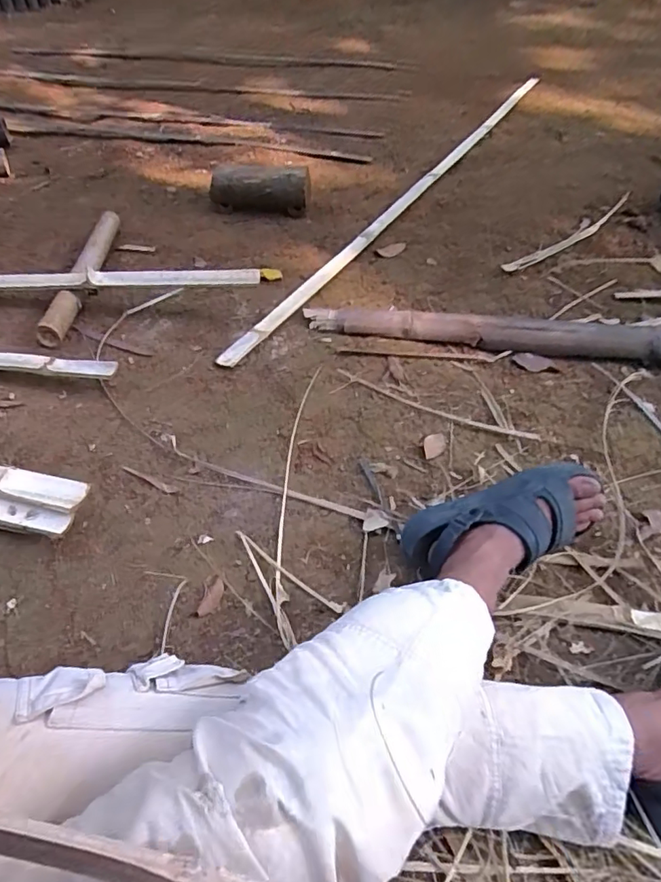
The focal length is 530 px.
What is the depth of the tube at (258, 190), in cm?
164.8
